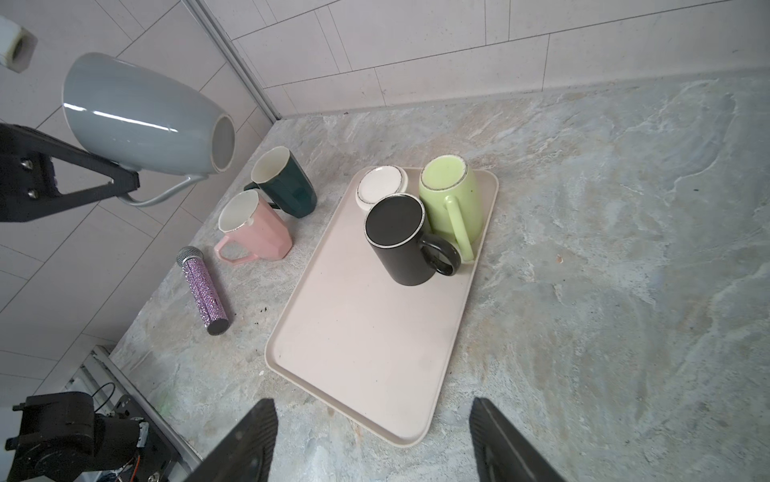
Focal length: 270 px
[request] If this photo were flipped top-to-bottom, on which side of centre would the pale mug located at [252, 225] be: right or left?
[reply] left
[request] The arm nudges the green mug located at [450, 196] directly toward the pale mug located at [252, 225]. In which image direction does the green mug located at [450, 196] move, left or right?
[reply] left
